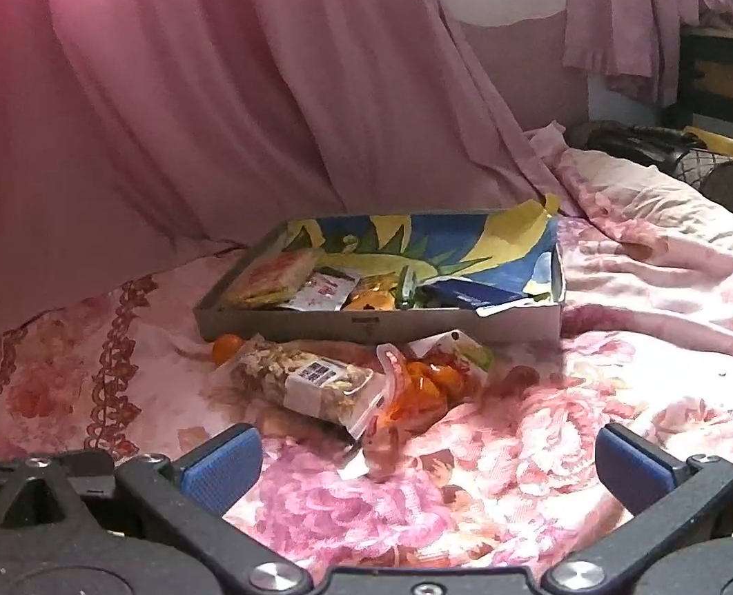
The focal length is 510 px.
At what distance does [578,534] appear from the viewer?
25.0 cm

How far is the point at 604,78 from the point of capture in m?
0.874

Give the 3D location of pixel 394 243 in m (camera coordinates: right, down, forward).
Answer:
(0.034, -0.068, 0.642)

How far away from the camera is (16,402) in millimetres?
425

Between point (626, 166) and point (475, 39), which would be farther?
point (475, 39)

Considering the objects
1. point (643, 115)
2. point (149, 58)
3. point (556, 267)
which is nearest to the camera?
point (556, 267)

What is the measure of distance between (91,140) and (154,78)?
0.139m

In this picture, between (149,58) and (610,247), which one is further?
(149,58)

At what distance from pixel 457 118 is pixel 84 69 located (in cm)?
54.1

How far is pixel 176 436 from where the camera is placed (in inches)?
15.25

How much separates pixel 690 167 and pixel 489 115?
30.6 centimetres

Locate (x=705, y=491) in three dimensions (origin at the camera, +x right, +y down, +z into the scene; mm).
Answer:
(56, 33, 68)

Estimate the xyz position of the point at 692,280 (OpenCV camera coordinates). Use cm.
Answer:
(33.5, -1.8, 45.7)

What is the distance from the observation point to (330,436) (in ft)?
1.217

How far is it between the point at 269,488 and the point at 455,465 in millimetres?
129

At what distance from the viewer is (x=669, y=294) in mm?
458

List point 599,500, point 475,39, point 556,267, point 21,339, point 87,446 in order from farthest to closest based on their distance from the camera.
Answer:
point 475,39 → point 21,339 → point 556,267 → point 87,446 → point 599,500

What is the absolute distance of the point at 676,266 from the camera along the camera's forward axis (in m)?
0.477

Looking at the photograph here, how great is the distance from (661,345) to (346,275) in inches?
13.31

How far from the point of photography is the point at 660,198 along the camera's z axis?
54.2 cm

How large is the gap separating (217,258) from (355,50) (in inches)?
14.37

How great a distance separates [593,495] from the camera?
276 millimetres

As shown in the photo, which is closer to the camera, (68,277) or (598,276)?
(598,276)
